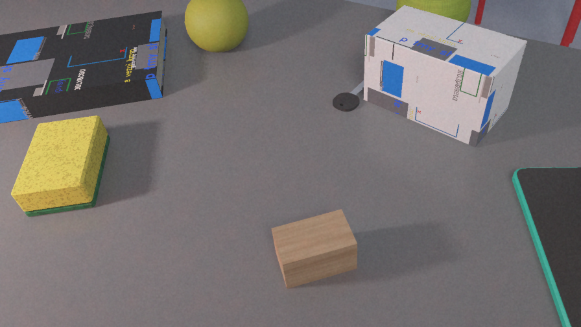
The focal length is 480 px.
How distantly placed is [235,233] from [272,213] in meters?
0.035

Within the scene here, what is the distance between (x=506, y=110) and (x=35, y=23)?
600 millimetres

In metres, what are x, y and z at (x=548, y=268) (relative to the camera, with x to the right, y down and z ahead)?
(0.173, 0.071, 0.324)

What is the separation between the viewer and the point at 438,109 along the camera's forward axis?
0.422 metres

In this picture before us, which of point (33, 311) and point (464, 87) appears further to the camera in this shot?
point (464, 87)

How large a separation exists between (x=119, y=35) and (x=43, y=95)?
119 millimetres

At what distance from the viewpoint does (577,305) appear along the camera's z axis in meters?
0.304

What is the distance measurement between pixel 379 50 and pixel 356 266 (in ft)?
0.639

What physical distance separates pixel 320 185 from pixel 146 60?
0.815 feet

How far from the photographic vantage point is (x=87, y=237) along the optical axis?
387 mm

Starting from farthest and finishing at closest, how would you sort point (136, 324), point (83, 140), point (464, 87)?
point (83, 140), point (464, 87), point (136, 324)

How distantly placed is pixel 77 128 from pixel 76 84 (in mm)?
82

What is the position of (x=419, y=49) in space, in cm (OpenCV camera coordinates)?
(10.7, -9.5, 40.3)

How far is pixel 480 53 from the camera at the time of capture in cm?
39.2

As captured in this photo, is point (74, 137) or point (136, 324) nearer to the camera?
point (136, 324)

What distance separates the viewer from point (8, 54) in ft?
1.815

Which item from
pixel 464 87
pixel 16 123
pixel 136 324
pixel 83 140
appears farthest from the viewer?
pixel 16 123

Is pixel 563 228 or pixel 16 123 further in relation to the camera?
pixel 16 123

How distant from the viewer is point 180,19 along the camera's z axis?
630 millimetres

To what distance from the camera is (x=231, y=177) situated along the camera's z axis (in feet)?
1.379

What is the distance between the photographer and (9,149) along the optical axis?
0.473 meters

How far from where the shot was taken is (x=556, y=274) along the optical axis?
0.320 m

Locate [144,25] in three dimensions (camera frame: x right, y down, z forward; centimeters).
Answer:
(-17.3, -16.3, 57.3)
